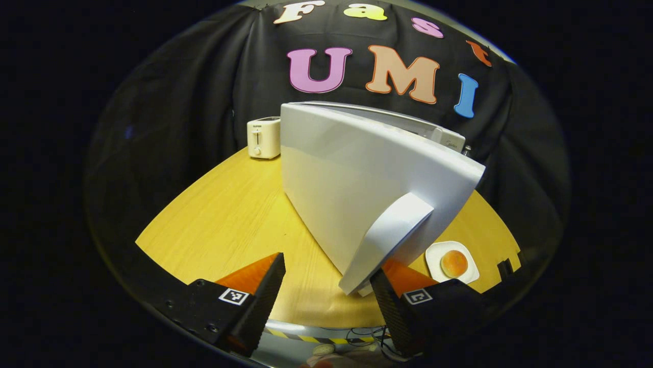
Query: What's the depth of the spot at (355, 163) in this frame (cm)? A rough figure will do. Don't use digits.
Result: Fourteen centimetres.
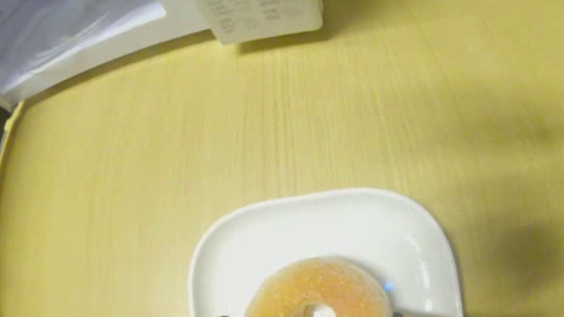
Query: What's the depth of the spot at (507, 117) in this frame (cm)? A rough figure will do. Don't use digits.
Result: Seventeen centimetres.
